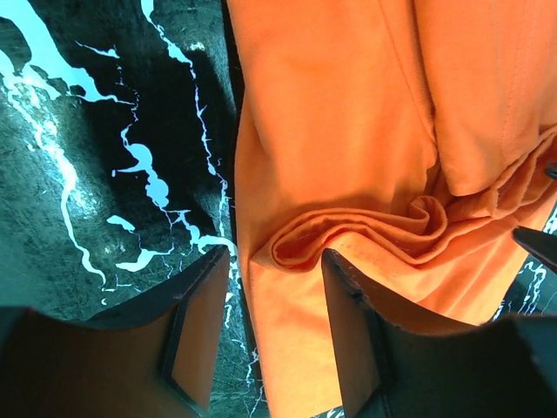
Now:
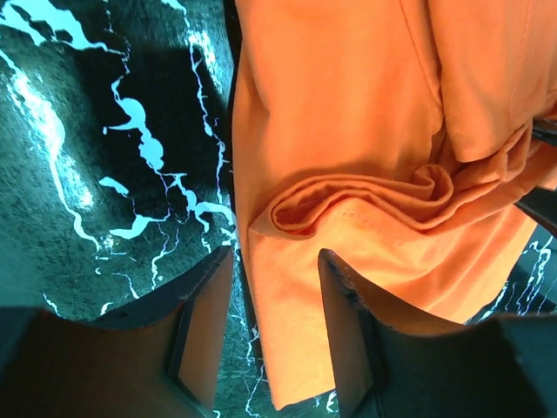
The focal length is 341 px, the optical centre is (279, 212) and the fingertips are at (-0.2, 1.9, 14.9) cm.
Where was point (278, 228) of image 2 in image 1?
[278, 262]
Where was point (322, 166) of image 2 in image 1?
[321, 200]
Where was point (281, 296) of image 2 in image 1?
[280, 322]
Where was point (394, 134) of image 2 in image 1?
[391, 169]
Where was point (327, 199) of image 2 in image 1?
[326, 233]
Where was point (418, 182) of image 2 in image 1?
[413, 215]
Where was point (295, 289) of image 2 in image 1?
[294, 315]
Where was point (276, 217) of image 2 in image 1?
[276, 252]
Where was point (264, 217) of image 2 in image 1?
[264, 251]
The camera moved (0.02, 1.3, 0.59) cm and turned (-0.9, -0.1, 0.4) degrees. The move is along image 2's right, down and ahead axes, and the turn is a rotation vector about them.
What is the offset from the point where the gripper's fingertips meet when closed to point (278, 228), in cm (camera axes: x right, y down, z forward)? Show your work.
Same point in image 1: (278, 262)
Lens distortion: small
Without the rotation = (278, 262) rotated by (0.9, 0.1, -0.4) degrees = (279, 257)
Disparity in y = 257 − 228 = 29 px
Pixels from centre = 257 − 212 = 45 px
Depth = (focal length × move down − pixels from centre × move ahead) / disparity = (341 × 1.3 − 45 × 0.59) / 29 = (443.3 − 26.55) / 29 = 416.75 / 29 = 14.4 cm
Right of the camera = (x − centre x) × depth / focal length = (278 − 279) × 14.4 / 341 = 0.0 cm
Down from the camera = (y − centre y) × depth / focal length = (228 − 212) × 14.4 / 341 = 0.7 cm
From the fingertips = (right, down, depth) − fingertips = (0.0, 0.7, 14.4) − (-0.2, 1.9, 14.9) = (0.2, -1.2, -0.5) cm
Between the fingers? maybe
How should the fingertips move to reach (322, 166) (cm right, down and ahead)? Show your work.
Same point in image 1: (321, 200)
Lens distortion: small
Without the rotation = (321, 200) rotated by (0.9, 0.1, -0.4) degrees = (322, 194)
Disparity in y = 194 − 166 = 28 px
Pixels from centre = 194 − 212 = -18 px
Depth = (focal length × move down − pixels from centre × move ahead) / disparity = (341 × 1.3 − (-18) × 0.59) / 28 = (443.3 − (-10.62)) / 28 = 453.92 / 28 = 16.2 cm
Right of the camera = (x − centre x) × depth / focal length = (322 − 279) × 16.2 / 341 = 2.0 cm
Down from the camera = (y − centre y) × depth / focal length = (166 − 212) × 16.2 / 341 = -2.2 cm
From the fingertips = (right, down, depth) − fingertips = (2.0, -2.2, 16.2) − (-0.2, 1.9, 14.9) = (2.2, -4.1, 1.3) cm
Between the fingers? no
